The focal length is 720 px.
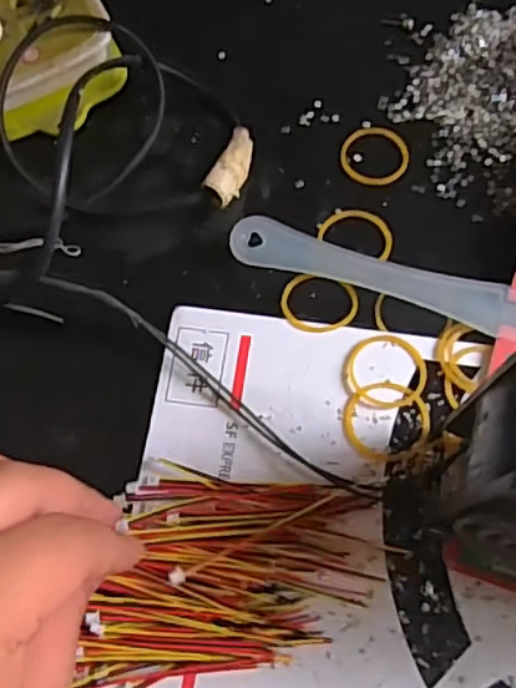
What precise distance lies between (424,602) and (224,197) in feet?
0.571

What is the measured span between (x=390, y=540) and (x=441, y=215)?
140 mm

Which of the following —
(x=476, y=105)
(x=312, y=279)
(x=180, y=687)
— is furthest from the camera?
(x=476, y=105)

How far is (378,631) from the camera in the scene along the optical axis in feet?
0.805

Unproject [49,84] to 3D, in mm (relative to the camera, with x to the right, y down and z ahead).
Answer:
(-89, -111, 305)

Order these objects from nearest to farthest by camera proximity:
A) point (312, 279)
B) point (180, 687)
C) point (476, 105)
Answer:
1. point (180, 687)
2. point (312, 279)
3. point (476, 105)

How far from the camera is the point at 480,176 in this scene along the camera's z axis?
0.315 metres

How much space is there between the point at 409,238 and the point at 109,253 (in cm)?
12.7

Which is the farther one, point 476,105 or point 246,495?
point 476,105

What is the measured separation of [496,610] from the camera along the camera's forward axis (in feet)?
0.813

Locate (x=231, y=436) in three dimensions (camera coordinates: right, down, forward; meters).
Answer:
(-0.010, 0.035, 0.272)

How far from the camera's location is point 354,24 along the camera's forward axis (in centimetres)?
34.8

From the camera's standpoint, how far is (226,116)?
0.330m

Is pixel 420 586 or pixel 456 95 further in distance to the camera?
pixel 456 95

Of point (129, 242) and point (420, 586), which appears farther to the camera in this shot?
point (129, 242)

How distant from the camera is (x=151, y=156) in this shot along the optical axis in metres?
0.321

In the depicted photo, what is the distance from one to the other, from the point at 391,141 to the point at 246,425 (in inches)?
5.77

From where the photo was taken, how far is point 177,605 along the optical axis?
240 mm

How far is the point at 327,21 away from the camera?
34.9 centimetres

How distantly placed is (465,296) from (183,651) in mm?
168

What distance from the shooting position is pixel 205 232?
30.7 centimetres

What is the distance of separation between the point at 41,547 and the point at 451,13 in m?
0.308

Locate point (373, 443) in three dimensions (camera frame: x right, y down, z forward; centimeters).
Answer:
(4.3, 3.6, 26.8)
